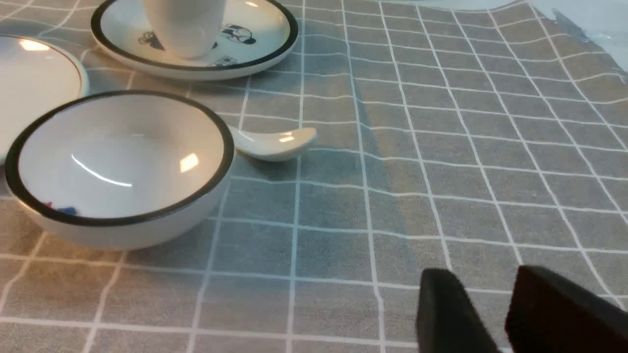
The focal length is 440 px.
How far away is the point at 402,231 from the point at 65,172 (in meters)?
0.208

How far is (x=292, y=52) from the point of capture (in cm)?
45.5

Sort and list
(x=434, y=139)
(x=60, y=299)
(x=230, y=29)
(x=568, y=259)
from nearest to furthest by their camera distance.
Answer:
(x=60, y=299) → (x=568, y=259) → (x=434, y=139) → (x=230, y=29)

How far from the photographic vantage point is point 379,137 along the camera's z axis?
36.8cm

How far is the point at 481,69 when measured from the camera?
0.475 m

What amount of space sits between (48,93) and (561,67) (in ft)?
1.647

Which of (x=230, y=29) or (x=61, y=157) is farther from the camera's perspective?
(x=230, y=29)

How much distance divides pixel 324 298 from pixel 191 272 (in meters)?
0.077

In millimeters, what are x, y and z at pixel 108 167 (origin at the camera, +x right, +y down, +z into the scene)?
(-131, -11, 274)

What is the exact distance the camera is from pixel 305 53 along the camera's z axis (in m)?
0.457

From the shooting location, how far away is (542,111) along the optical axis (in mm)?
429

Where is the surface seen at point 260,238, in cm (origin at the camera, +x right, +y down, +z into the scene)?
(-3.9, 3.4, 28.0)

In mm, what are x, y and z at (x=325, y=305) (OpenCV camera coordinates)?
(1, 68, 251)

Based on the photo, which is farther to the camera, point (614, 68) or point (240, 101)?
point (614, 68)

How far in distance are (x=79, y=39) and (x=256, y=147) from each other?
227mm

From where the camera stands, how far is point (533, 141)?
15.40 inches

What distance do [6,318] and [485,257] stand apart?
0.898 ft

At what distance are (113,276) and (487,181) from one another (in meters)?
0.267

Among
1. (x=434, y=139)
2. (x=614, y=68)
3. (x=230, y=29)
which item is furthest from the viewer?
(x=614, y=68)

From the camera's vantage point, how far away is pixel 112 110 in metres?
0.280

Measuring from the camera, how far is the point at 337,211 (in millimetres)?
303

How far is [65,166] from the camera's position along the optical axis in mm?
257

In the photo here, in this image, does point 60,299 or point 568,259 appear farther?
point 568,259
